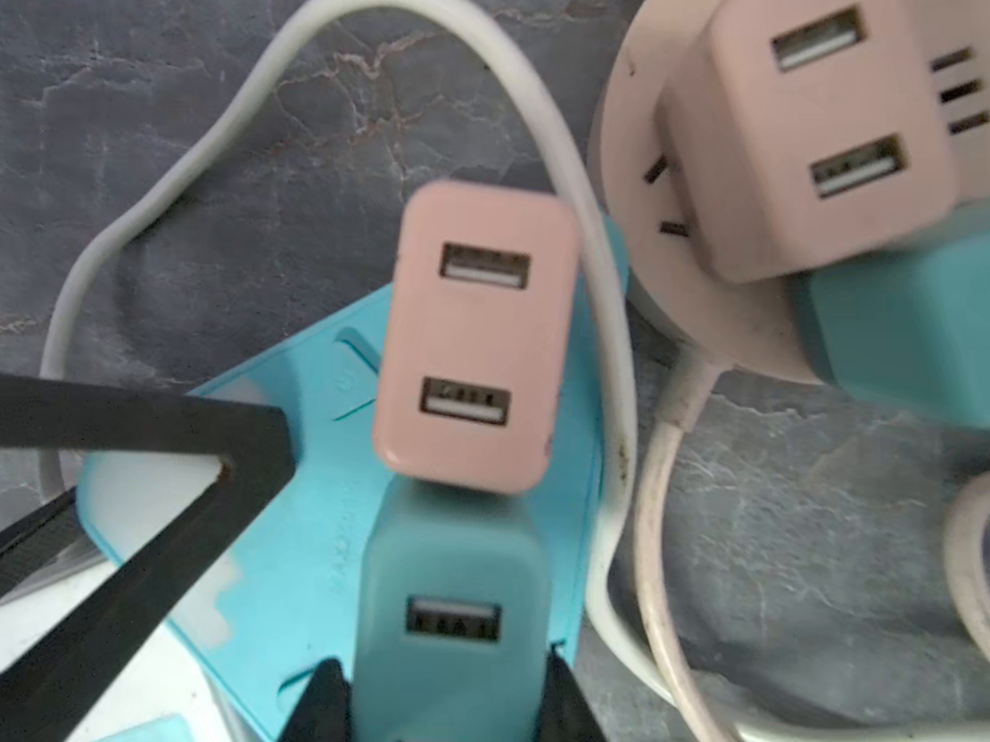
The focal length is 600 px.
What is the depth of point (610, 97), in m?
0.133
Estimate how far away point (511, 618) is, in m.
0.076
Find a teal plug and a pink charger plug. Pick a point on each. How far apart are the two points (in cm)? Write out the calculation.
Teal plug: at (448, 674), depth ~ 7.7 cm
Pink charger plug: at (490, 243), depth ~ 7.5 cm
Gap in the image plane ~ 5.1 cm
Depth gap = 7.7 - 7.5 = 0.2 cm
Straight-line distance = sqrt(gap in the image plane**2 + depth gap**2) = sqrt(5.1**2 + 0.2**2) = 5.1 cm
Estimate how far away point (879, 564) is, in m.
0.159
